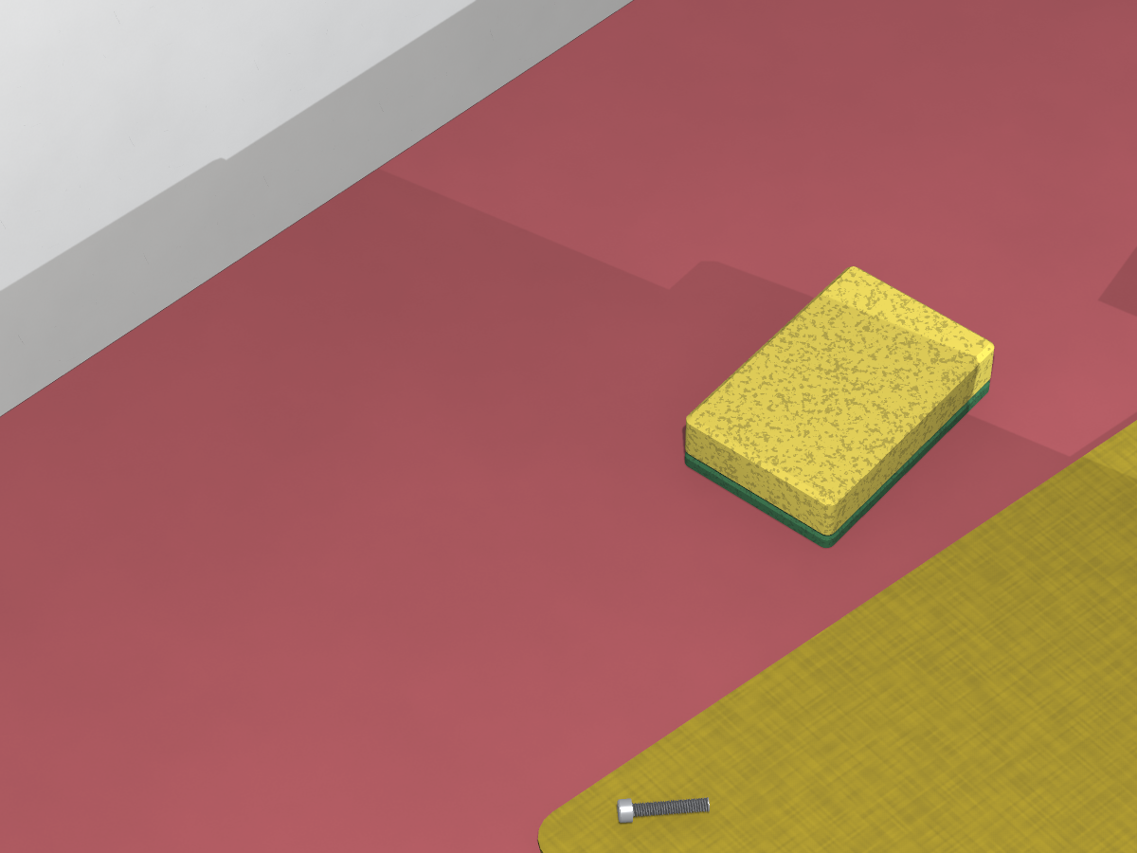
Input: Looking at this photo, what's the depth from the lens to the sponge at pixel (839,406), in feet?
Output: Approximately 4.3 feet
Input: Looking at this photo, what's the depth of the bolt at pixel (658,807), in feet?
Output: Approximately 3.9 feet
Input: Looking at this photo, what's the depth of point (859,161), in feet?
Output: Approximately 4.7 feet
